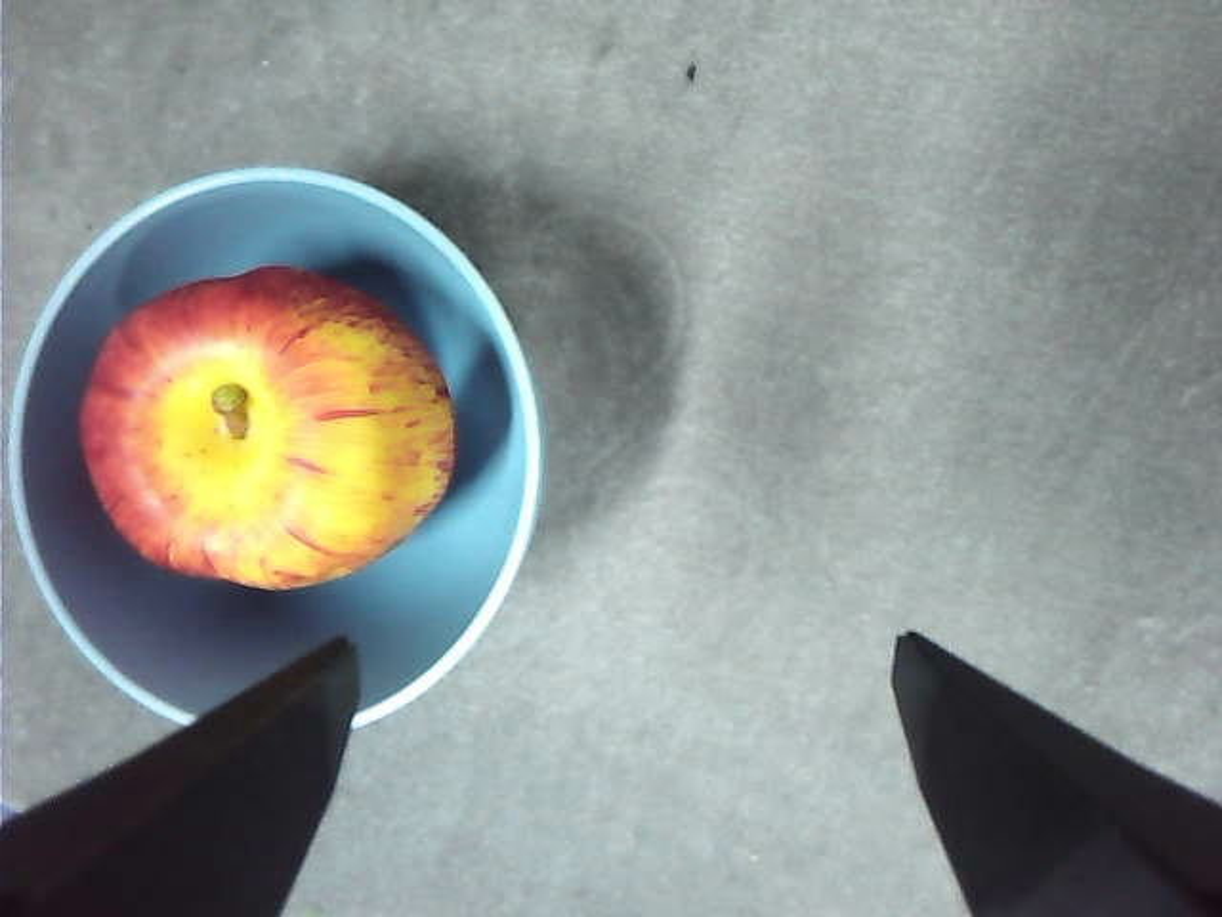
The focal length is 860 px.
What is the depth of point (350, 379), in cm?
17.6
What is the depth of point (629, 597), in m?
0.228
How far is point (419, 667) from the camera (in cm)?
18.1
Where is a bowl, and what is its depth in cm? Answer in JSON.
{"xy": [442, 595], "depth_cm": 20.8}
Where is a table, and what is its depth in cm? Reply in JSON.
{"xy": [860, 344], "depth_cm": 21.9}
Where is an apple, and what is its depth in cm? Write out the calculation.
Location: (270, 426)
Endpoints: (236, 278), (301, 586)
Size in pixels = √((301 − 236)² + (586 − 278)²) = 315 px
Physical size ≈ 6.6 cm
Distance = focal length × physical size / size in pixels = 860 × 6.6 / 315 = 18.0 cm
